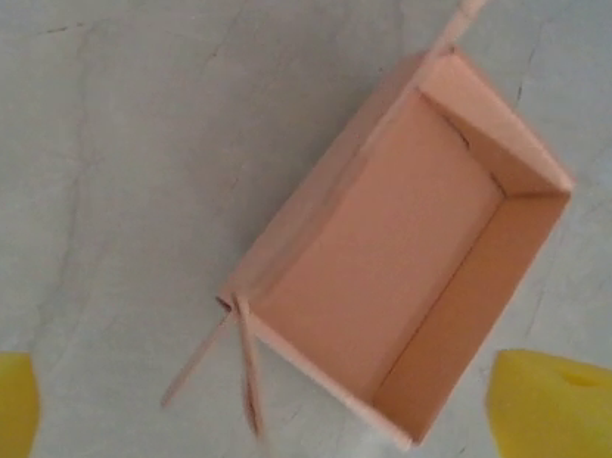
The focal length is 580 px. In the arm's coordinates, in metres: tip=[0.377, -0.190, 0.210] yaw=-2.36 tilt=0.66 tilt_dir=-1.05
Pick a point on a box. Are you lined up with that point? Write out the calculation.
Box: pixel (378, 280)
Where the gripper would land if lowered straight down: (180, 306)
Error right in the image ≈ 0.101 m
Error up in the image ≈ 0.011 m
Image right, in the arm's axes = (cos(yaw), sin(yaw)) = (cos(-2.36), sin(-2.36)) = (-0.710, -0.704)
Image up, in the arm's axes = (-sin(yaw), cos(yaw)) = (0.704, -0.710)
Move = error right × image right + error up × image up = 0.101 × (-0.710, -0.704) + 0.011 × (0.704, -0.710) = (-0.064, -0.079) m
New position = tip + move = (0.377, -0.190) + (-0.064, -0.079) = (0.313, -0.269) m
Length of the move = √((-0.064)² + (-0.079)²) = 0.102 m
Lined up (within 0.02 m)? 0.102 ≥ 0.02, so no
